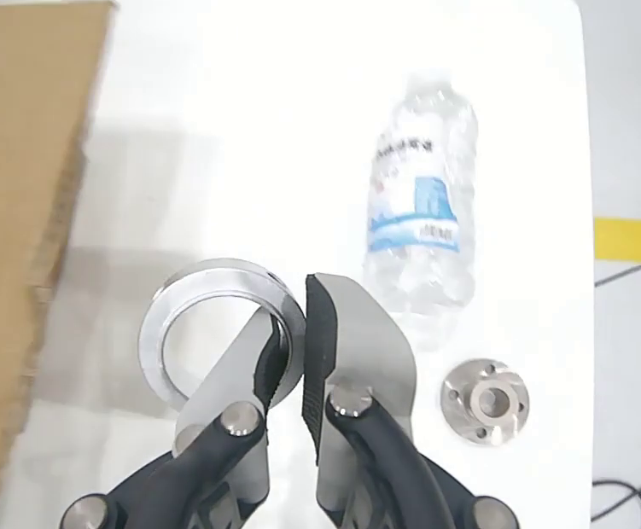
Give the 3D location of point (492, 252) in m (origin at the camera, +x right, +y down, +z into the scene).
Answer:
(0.125, -0.004, 0.301)

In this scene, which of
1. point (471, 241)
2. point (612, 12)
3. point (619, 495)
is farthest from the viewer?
point (612, 12)

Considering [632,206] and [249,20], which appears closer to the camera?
[249,20]

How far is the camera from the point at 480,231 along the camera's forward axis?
0.306 metres

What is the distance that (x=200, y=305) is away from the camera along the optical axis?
0.312 m

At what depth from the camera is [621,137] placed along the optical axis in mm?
915

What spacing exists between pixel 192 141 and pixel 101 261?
122mm

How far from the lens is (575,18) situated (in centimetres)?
34.7

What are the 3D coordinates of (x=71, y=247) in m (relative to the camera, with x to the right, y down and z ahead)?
(-0.205, -0.010, 0.333)

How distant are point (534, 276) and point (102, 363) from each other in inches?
12.89

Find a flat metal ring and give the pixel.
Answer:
[218,279]

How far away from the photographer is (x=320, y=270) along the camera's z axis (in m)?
0.310

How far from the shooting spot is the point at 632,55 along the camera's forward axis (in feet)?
3.201

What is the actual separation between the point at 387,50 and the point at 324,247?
0.584 feet

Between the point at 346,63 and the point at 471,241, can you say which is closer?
the point at 471,241

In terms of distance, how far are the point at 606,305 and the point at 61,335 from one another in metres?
0.926

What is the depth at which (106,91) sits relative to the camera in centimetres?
36.4

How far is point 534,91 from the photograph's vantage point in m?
0.330
